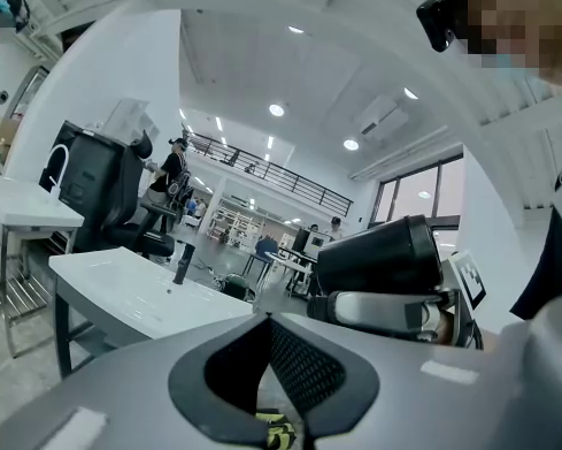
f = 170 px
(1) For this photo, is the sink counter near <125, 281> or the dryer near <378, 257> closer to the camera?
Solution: the dryer
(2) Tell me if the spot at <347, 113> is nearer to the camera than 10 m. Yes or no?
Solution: yes
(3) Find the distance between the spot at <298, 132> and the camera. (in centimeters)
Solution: 611 cm
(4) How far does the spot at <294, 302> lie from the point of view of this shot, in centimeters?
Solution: 271 cm
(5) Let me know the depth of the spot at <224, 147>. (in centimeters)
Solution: 642 cm
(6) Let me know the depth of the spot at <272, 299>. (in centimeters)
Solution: 242 cm
